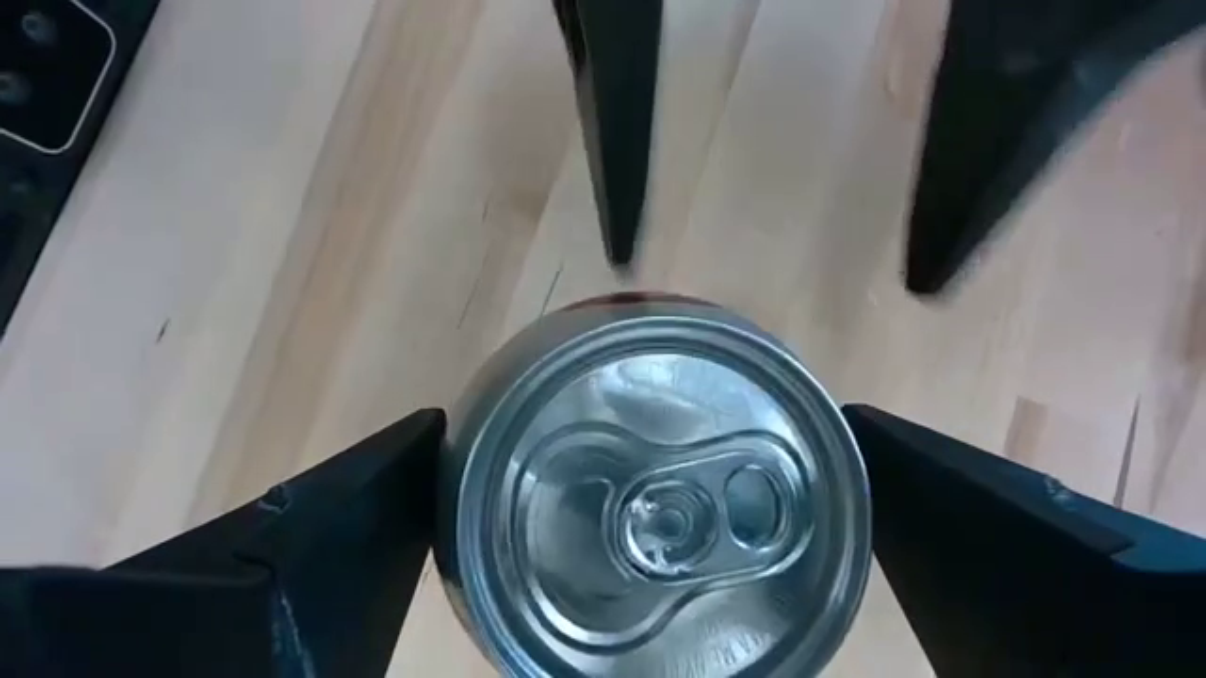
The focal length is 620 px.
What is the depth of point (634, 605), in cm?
9.1
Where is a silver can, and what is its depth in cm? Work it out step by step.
Location: (654, 539)
Edges: (441, 486), (865, 486)
Apparent size = 865 - 441 = 424 px
Physical size: about 6.6 cm
Distance from the camera = focal length * physical size / apparent size = 620 * 6.6 / 424 = 9.7 cm
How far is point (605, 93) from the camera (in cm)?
10.8
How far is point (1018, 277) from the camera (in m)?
0.218
